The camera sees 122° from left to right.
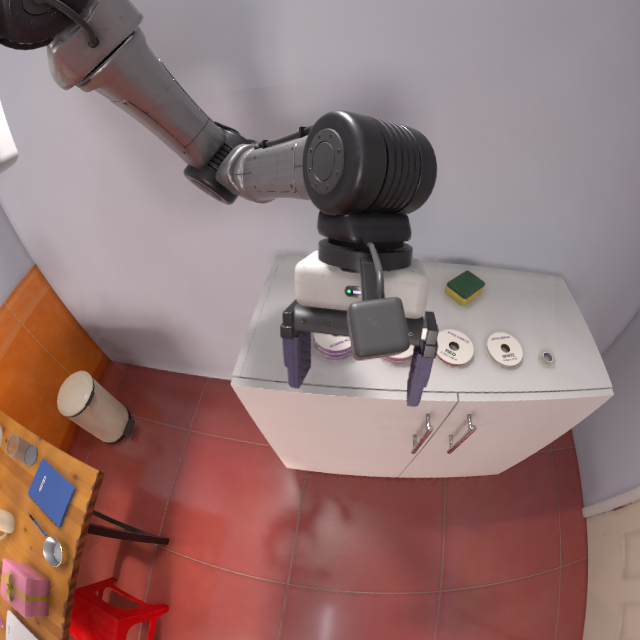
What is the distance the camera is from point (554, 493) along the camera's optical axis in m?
0.930

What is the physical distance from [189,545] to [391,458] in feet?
3.113

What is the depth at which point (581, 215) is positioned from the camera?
56.6 cm

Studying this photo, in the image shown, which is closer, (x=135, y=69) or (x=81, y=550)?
(x=135, y=69)

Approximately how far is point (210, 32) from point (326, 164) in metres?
0.599

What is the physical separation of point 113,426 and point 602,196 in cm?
212.0

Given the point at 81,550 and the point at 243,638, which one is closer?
the point at 81,550

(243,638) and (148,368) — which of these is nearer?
(243,638)

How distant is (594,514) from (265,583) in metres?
1.488

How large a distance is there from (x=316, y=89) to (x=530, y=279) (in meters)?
0.754

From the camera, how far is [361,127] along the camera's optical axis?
5.67 inches

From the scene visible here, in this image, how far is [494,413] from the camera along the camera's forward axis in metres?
0.545

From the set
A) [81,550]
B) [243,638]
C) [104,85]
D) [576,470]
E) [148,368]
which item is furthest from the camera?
[148,368]

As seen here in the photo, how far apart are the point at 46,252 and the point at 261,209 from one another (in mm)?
1106

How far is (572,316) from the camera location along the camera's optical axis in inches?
24.38

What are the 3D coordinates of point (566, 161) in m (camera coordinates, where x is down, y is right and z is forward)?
(-0.384, 0.597, 0.478)

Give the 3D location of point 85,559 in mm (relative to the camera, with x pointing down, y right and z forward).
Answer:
(1176, -1152, 800)

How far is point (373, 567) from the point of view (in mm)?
874

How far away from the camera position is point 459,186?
61.0 cm

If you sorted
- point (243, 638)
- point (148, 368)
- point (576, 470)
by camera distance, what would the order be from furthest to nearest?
point (148, 368), point (576, 470), point (243, 638)

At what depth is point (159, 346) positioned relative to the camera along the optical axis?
1358 mm

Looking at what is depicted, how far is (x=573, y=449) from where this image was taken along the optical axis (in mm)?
1045

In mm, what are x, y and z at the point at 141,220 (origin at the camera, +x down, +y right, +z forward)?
(-313, -561, 791)
